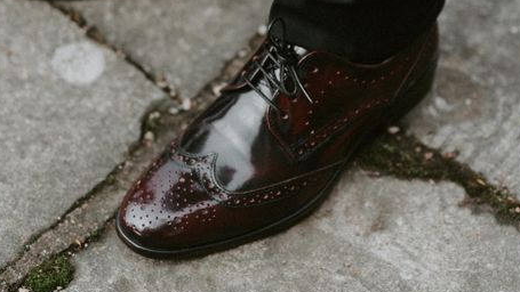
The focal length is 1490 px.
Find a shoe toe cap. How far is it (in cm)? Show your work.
Location: (167, 210)
Edge pixels: (120, 235), (206, 189)
Size in the image = sqrt((206 - 120)^2 + (235 - 189)^2) = 98 px
Actual size: about 7.3 cm
Depth = focal length * actual size / size in the image = 1490 * 7.3 / 98 = 111.0 cm
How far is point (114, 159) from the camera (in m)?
1.196
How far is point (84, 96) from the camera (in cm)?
123.0
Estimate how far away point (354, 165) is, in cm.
119.7
